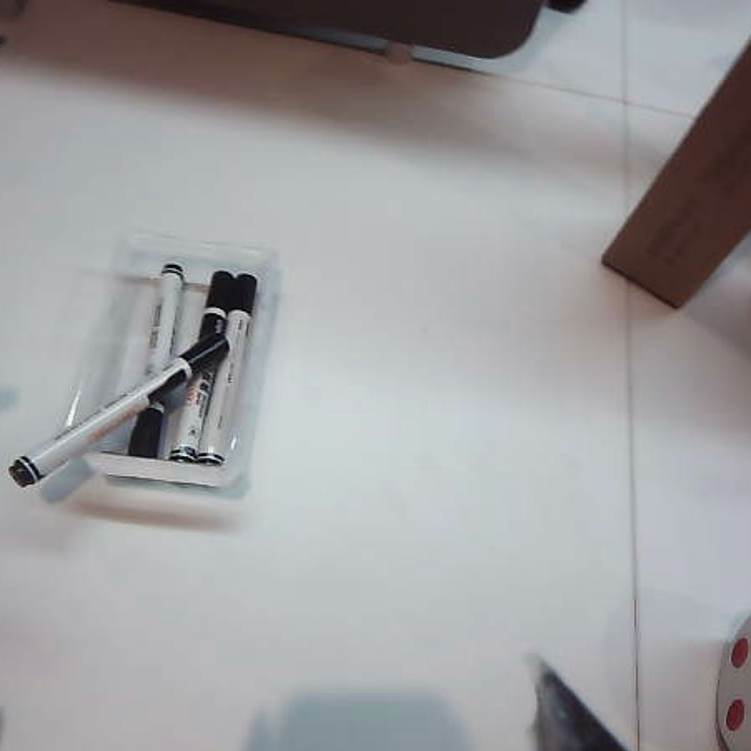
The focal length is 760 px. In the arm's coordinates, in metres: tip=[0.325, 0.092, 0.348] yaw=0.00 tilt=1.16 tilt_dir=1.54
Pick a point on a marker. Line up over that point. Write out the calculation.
Marker: pixel (72, 442)
Where the gripper would land: below the picture
Gap right in the picture ≈ -0.113 m
Gap up in the picture ≈ 0.182 m
Picture right, in the arm's axes = (cos(yaw), sin(yaw)) = (cos(0.00), sin(0.00)) = (1.000, 0.000)
Picture up, in the arm's axes = (-sin(yaw), cos(yaw)) = (0.000, 1.000)
Move = gap right × picture right + gap up × picture up = -0.113 × (1.000, 0.000) + 0.182 × (0.000, 1.000) = (-0.113, 0.182) m
Goal = tip + move = (0.325, 0.092) + (-0.113, 0.182) = (0.212, 0.274) m
Length of the move = √((-0.113)² + 0.182²) = 0.214 m
Lined up before the move (within 0.02 m)? 0.214 ≥ 0.02, so no
